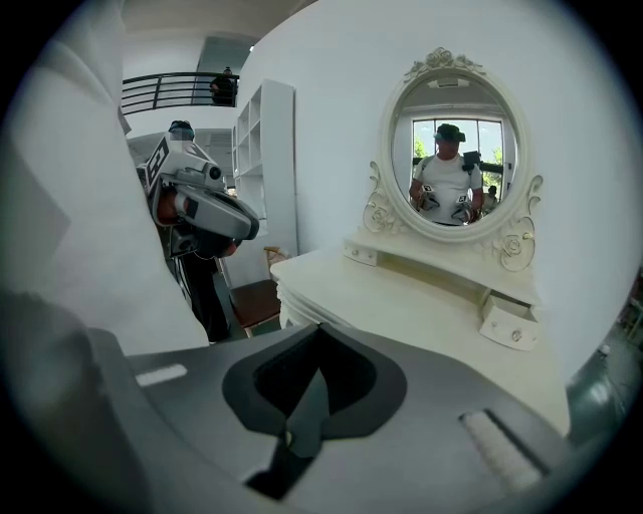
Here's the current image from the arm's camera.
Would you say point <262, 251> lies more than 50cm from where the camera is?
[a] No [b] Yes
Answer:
[b]
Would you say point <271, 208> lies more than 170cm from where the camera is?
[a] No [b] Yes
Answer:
[a]
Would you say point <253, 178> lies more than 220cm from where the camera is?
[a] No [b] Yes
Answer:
[a]
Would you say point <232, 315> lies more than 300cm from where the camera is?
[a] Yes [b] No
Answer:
[b]
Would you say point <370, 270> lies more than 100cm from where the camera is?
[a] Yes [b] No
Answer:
[b]
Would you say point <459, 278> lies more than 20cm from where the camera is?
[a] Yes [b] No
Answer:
[a]
